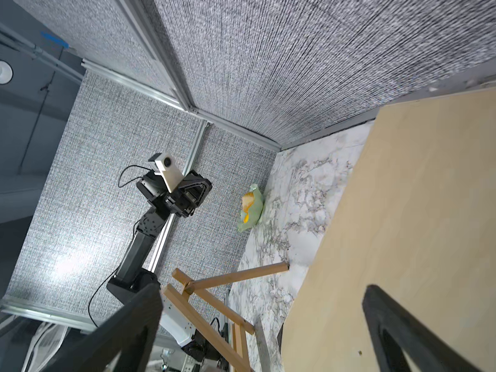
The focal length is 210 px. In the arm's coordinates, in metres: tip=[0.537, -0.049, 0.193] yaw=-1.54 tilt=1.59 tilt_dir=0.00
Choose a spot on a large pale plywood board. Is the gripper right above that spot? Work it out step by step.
Large pale plywood board: pixel (449, 226)
Spot straight below the gripper: right of the image
Error right in the image ≈ 0.043 m (measured parallel to the ground, though from here the point appears left of the landing spot)
Error up in the image ≈ 0.096 m
Image right, in the arm's axes = (cos(yaw), sin(yaw)) = (cos(-1.54), sin(-1.54)) = (0.031, -1.000)
Image up, in the arm's axes = (-sin(yaw), cos(yaw)) = (1.000, 0.031)
Move = error right * image right + error up * image up = 0.043 * (0.031, -1.000) + 0.096 * (1.000, 0.031) = (0.097, -0.040) m
Goal = tip + move = (0.537, -0.049) + (0.097, -0.040) = (0.634, -0.089) m
Length of the move = sqrt(0.097^2 + (-0.040)^2) = 0.105 m
Lined up (within 0.02 m)? 0.105 >= 0.02, so no
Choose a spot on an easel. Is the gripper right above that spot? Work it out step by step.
Easel: pixel (234, 353)
Spot straight below the gripper: right of the image
Error right in the image ≈ -0.389 m
Error up in the image ≈ 0.190 m
Image right, in the arm's axes = (cos(yaw), sin(yaw)) = (cos(-1.54), sin(-1.54)) = (0.031, -1.000)
Image up, in the arm's axes = (-sin(yaw), cos(yaw)) = (1.000, 0.031)
Move = error right * image right + error up * image up = -0.389 * (0.031, -1.000) + 0.190 * (1.000, 0.031) = (0.178, 0.395) m
Goal = tip + move = (0.537, -0.049) + (0.178, 0.395) = (0.715, 0.346) m
Length of the move = sqrt(0.178^2 + 0.395^2) = 0.433 m
Lined up (within 0.02 m)? 0.433 >= 0.02, so no
